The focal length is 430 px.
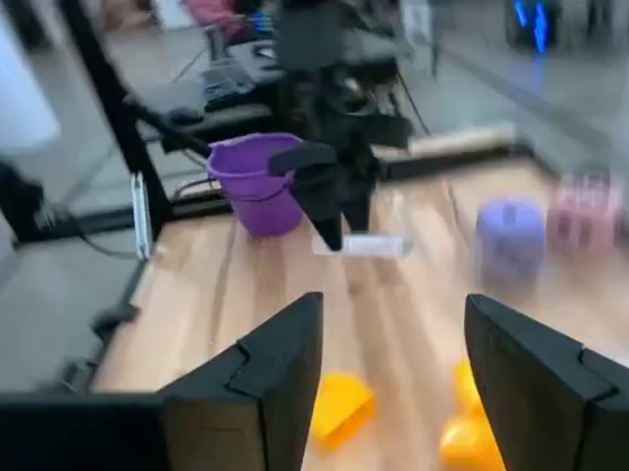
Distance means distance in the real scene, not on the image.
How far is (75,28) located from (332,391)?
629 mm

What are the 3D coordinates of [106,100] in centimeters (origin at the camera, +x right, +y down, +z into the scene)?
(-32.8, -21.6, 71.3)

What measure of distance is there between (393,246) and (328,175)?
9.0cm

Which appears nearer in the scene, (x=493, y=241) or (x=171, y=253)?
(x=493, y=241)

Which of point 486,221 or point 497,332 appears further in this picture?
point 486,221

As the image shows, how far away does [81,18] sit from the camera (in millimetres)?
652

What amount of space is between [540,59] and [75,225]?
4750 mm

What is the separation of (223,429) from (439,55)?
5.546m

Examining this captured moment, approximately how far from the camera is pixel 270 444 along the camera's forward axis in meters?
0.065

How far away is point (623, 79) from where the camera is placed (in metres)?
3.423

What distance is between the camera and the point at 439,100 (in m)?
3.689

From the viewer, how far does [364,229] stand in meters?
0.487

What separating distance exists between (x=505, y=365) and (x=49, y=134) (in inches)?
182.15

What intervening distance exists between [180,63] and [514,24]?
11.859ft

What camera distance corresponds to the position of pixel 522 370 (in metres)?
0.073

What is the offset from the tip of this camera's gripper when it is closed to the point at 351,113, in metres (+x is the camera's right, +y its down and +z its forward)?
(0.016, -0.139, 0.312)

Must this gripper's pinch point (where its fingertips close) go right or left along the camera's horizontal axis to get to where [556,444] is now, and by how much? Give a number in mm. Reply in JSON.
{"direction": "right", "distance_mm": 17}

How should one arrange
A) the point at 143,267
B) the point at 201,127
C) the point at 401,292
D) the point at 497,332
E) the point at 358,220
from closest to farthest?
the point at 497,332, the point at 358,220, the point at 401,292, the point at 143,267, the point at 201,127

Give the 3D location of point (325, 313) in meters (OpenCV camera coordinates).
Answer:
(0.016, 0.103, 0.564)

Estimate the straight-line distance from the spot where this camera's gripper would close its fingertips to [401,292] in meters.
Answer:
0.476

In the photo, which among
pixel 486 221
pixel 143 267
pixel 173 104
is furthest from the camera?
pixel 173 104

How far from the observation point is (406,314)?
53.4 centimetres

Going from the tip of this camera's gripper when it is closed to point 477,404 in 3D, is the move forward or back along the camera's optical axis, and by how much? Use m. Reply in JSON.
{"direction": "forward", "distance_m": 0.275}

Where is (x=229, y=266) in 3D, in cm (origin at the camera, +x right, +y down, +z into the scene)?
(-13.2, 4.9, 69.3)

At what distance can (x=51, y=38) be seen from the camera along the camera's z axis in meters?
4.979

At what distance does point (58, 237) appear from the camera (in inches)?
33.66

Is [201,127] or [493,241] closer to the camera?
[493,241]
